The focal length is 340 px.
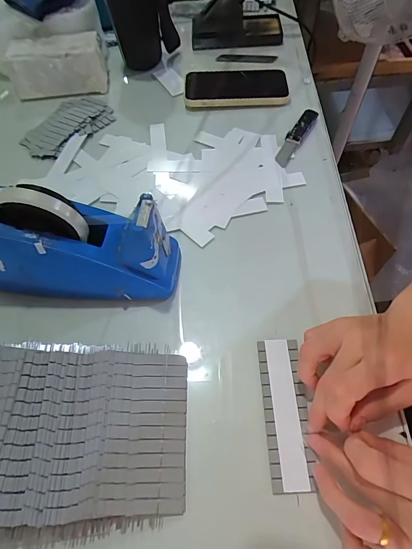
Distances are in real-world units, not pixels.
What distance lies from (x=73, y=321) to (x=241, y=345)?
0.180m

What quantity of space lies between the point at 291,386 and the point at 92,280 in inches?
8.61

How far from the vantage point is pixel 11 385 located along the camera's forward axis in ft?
0.944

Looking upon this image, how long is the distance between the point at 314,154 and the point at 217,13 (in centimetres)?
34.2

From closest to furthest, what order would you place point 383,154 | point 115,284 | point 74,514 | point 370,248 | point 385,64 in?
point 74,514 < point 115,284 < point 370,248 < point 385,64 < point 383,154

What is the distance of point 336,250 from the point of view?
15.89 inches

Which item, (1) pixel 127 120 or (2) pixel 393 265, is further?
(2) pixel 393 265

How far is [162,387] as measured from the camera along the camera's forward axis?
314mm

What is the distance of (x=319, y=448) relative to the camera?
0.909 ft

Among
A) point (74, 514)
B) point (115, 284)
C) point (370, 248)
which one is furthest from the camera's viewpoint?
point (370, 248)

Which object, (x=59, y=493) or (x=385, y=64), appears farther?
(x=385, y=64)

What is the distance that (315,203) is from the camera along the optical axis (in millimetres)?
424

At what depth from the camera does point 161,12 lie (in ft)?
1.753

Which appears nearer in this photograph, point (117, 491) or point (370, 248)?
point (117, 491)

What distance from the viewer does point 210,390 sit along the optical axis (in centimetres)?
31.7

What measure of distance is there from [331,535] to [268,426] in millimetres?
88

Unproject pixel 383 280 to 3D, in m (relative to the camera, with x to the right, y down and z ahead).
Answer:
(0.652, 0.021, 1.254)

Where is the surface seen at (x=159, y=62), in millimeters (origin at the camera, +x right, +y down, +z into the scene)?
(-80, -365, 588)

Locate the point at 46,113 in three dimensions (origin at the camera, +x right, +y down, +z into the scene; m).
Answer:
(-0.248, -0.251, 0.530)

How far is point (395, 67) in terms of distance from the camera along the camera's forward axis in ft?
3.986

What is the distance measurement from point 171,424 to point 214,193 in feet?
0.901

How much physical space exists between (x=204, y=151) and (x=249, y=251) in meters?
0.173

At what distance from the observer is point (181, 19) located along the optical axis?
2.225 feet
